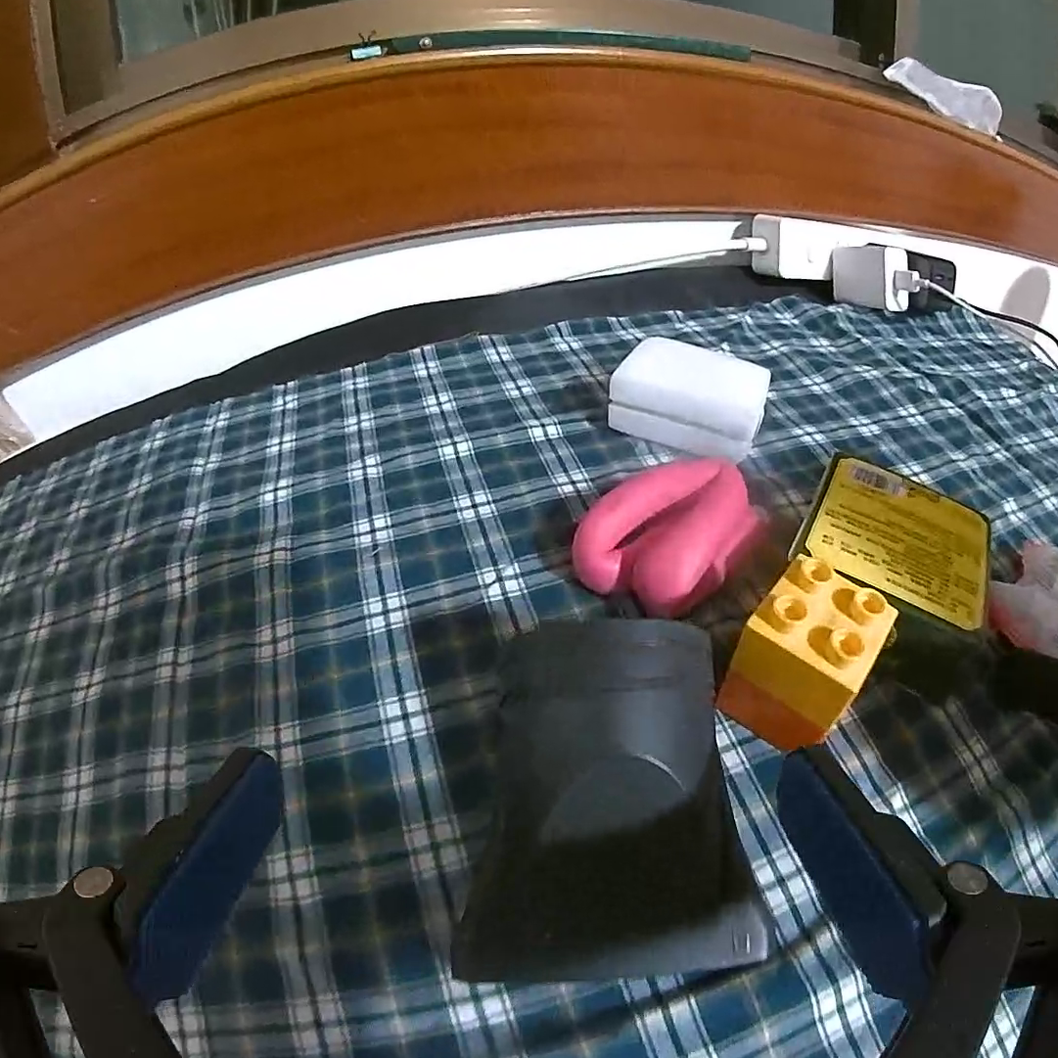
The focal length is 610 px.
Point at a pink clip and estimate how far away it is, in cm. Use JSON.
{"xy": [668, 534], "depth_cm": 17.1}
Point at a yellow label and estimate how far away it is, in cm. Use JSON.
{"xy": [886, 529], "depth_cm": 16.2}
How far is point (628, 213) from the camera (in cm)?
32.8
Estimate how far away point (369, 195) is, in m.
0.28
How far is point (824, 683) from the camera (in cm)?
12.5
